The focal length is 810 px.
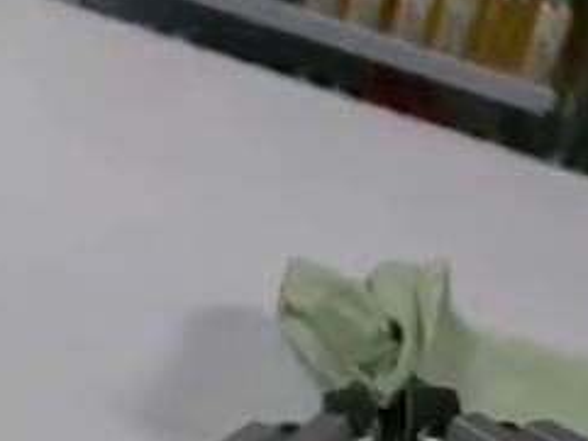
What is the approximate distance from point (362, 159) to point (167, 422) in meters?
0.26

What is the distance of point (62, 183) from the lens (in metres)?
0.39

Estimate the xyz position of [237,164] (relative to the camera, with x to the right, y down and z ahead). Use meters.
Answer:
(-0.030, -0.031, 0.451)

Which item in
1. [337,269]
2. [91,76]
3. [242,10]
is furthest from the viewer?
[242,10]

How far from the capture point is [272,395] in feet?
1.01

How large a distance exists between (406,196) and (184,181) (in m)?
0.13

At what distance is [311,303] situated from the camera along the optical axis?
33.4 cm

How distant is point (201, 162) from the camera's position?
442 millimetres

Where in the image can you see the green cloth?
[376,313]

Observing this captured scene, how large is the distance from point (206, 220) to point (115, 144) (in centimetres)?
7.8

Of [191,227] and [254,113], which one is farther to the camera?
[254,113]

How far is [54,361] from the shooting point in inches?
11.50

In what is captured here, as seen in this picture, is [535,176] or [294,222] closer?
[294,222]

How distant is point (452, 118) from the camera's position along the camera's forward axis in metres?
1.49

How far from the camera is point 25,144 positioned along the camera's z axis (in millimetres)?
414

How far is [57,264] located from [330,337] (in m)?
0.12

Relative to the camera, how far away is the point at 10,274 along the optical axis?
1.068ft

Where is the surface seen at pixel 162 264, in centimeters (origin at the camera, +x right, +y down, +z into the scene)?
(-5.7, 1.9, 35.8)
